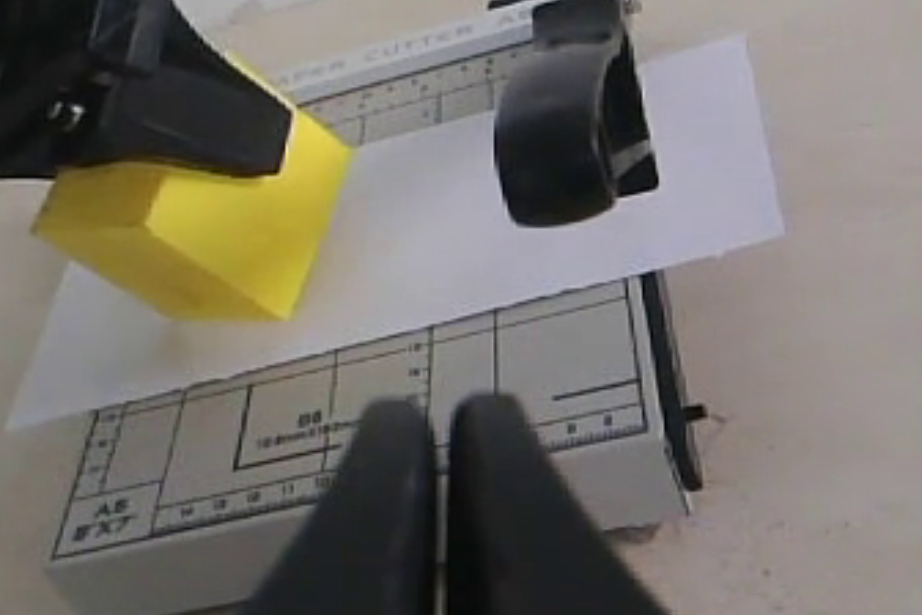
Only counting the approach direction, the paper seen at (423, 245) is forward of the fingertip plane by 29.4 centimeters.
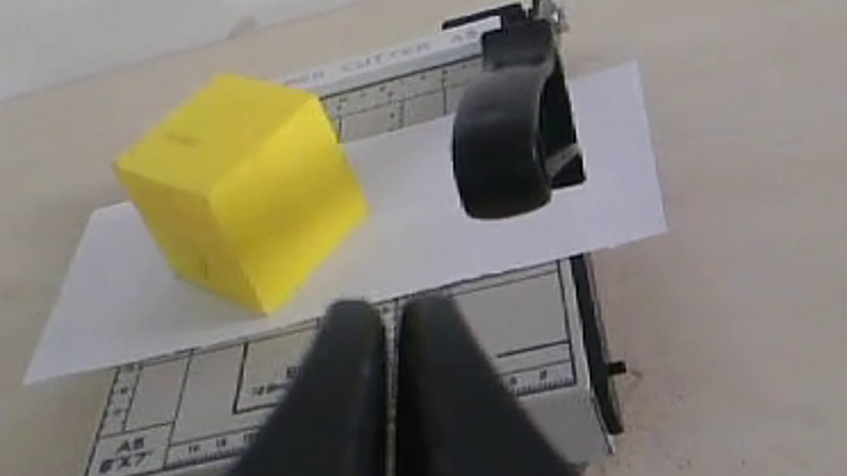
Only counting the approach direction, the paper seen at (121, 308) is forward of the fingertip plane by 28.9 centimeters.
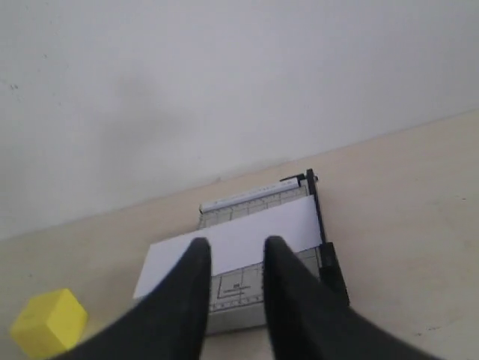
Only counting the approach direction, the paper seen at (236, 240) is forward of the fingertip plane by 32.9 centimeters.
